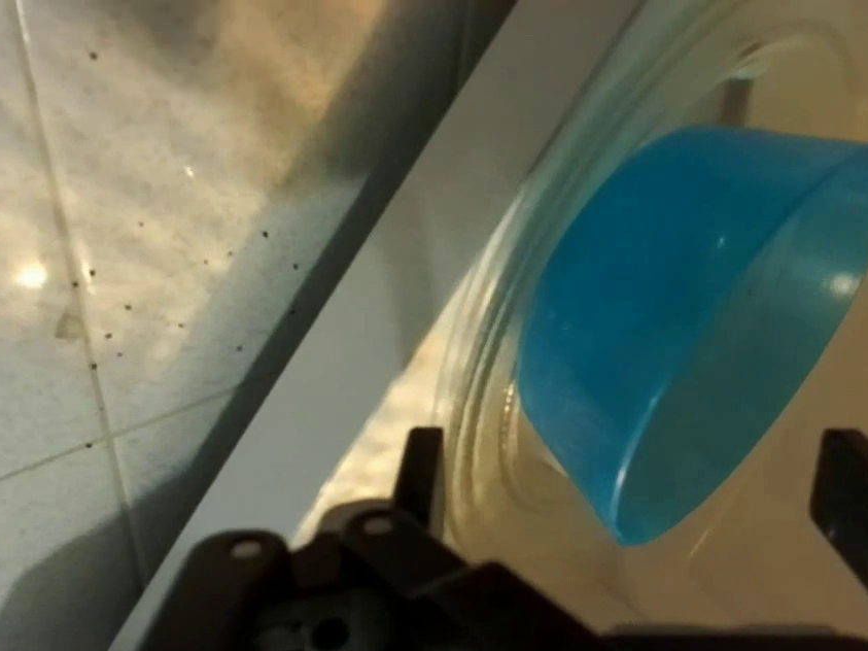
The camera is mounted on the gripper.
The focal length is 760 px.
> Grasp planning: width of the blue bowl at (648, 288) (centimetres)?
9.5
> At what distance from the camera does the blue bowl at (648, 288) appear (centimetres)?
16.2
